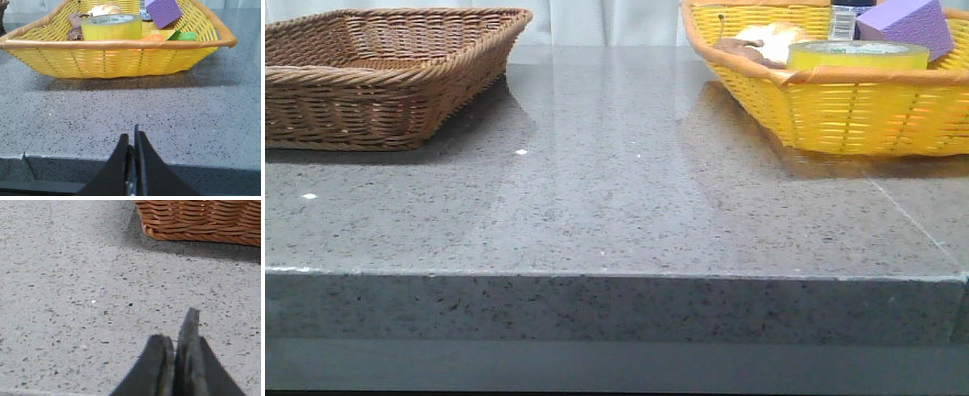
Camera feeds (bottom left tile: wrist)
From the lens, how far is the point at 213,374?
85 millimetres

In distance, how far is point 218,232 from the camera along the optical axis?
294mm

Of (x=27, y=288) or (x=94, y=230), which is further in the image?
(x=94, y=230)

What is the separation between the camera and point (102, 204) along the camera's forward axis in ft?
1.189

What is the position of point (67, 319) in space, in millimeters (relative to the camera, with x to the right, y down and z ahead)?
(-33, 11, 233)

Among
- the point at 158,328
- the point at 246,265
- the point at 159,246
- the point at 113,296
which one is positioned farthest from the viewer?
the point at 159,246

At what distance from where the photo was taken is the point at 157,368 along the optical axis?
0.090 meters

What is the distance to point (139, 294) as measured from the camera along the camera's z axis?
25.4 cm

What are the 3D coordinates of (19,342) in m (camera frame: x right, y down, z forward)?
(-0.053, 0.021, 0.218)

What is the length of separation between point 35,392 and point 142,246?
0.472 ft

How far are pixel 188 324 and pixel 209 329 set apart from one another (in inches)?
4.58

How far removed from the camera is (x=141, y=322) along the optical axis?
0.761 feet

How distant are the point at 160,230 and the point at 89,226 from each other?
0.188 ft

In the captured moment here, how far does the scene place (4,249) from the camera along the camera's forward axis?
0.293m

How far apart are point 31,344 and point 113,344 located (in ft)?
0.128

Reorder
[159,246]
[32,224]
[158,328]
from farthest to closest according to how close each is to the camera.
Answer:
[32,224]
[159,246]
[158,328]

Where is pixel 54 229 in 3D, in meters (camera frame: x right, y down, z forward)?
(-0.055, -0.050, 0.320)

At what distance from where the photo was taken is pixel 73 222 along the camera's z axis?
0.331 m

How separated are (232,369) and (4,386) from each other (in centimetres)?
10.2

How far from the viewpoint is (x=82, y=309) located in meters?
0.241

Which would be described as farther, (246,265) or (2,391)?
(246,265)
